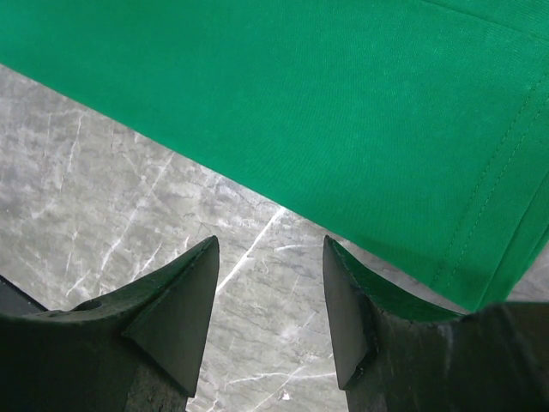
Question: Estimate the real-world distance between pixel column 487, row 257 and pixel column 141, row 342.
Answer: About 14.1 centimeters apart.

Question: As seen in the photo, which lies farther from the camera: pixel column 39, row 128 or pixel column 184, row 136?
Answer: Probably pixel column 39, row 128.

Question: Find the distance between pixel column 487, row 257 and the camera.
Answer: Somewhere near 14.5 centimeters.

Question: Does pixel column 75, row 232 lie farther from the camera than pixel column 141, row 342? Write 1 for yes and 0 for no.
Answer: 1

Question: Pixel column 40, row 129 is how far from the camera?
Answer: Looks like 26.2 centimeters.

